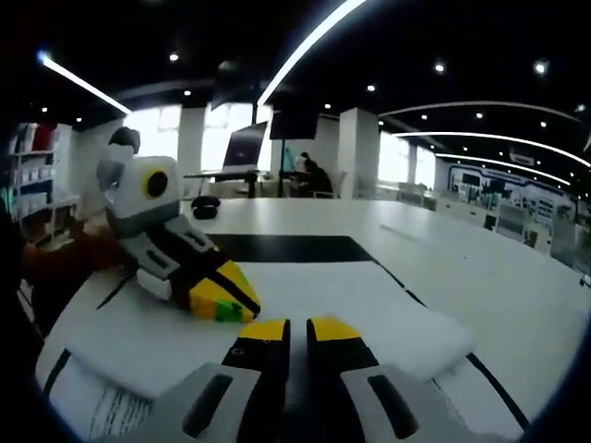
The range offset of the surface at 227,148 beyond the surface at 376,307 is 0.83 meters.
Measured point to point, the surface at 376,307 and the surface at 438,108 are 4.88 meters apart.
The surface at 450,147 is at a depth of 4.50 meters.
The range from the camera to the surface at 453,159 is 4.72 meters.
